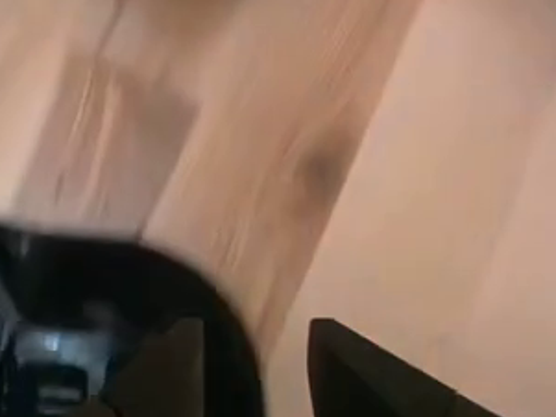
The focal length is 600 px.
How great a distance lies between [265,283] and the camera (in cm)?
15.8

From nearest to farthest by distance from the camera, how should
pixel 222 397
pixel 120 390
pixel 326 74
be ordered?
1. pixel 120 390
2. pixel 222 397
3. pixel 326 74

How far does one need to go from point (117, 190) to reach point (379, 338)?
80 millimetres

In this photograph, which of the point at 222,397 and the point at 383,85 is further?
the point at 383,85

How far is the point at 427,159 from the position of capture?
171 millimetres

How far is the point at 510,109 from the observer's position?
0.582ft

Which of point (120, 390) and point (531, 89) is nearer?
point (120, 390)

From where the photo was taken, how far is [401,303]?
16.2 cm

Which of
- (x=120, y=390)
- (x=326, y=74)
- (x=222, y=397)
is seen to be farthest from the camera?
(x=326, y=74)

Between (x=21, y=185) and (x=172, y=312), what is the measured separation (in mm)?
53

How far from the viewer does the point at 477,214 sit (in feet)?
0.56

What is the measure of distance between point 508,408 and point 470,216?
0.05 metres

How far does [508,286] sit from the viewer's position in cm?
16.7

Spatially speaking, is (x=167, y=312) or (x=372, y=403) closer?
(x=372, y=403)

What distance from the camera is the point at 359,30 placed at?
0.17 metres

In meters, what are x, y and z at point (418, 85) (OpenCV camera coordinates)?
(0.038, -0.034, 0.175)

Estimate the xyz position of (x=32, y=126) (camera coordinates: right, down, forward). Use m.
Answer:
(-0.067, -0.022, 0.157)

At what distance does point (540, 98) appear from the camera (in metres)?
0.18

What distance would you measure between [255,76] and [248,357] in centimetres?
7.6

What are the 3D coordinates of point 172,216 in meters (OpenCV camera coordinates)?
(-0.028, 0.002, 0.158)

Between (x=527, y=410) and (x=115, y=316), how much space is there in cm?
11.0

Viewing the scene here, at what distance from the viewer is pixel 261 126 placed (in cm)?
16.6

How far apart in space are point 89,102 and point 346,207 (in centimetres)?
7.5
